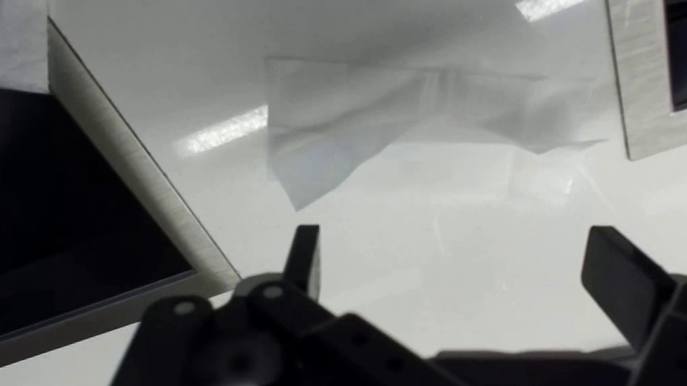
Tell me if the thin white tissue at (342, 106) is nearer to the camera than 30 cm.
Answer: yes
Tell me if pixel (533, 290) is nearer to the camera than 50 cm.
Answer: yes
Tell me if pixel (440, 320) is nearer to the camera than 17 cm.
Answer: no
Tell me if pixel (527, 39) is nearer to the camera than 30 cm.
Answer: yes
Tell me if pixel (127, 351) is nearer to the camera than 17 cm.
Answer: yes
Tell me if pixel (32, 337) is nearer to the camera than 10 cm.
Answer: no
